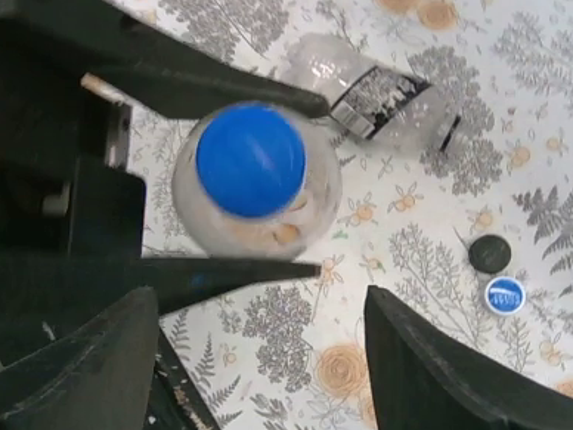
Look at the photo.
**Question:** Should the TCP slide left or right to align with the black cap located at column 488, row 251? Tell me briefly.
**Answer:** I'm going with right.

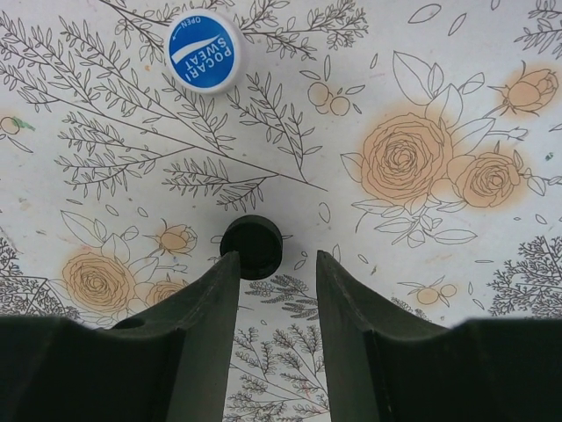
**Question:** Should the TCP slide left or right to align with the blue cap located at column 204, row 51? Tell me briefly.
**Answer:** I'm going with left.

